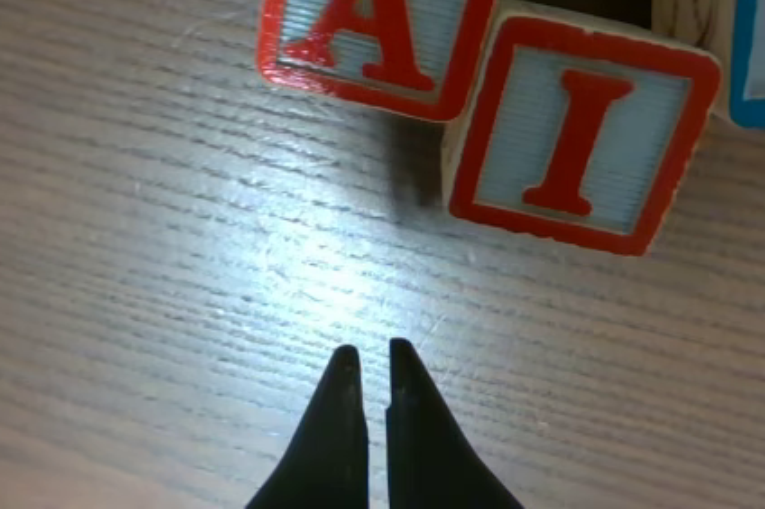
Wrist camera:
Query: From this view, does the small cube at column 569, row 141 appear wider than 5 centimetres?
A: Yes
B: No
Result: B
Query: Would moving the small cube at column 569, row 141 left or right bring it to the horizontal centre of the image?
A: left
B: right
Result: A
